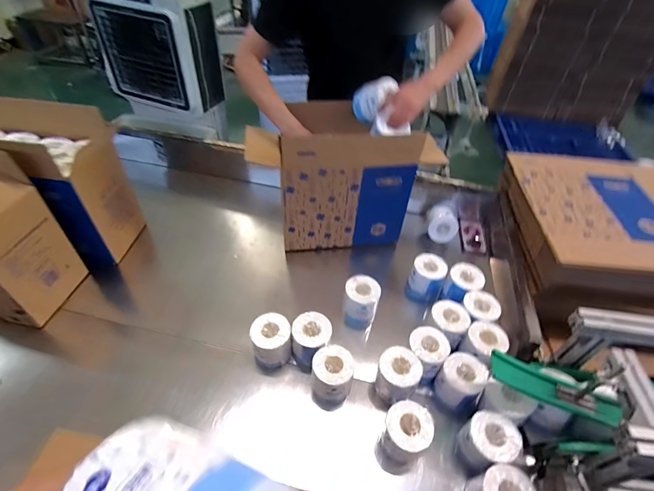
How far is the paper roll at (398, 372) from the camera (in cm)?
84.4
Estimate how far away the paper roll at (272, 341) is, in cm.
88.9
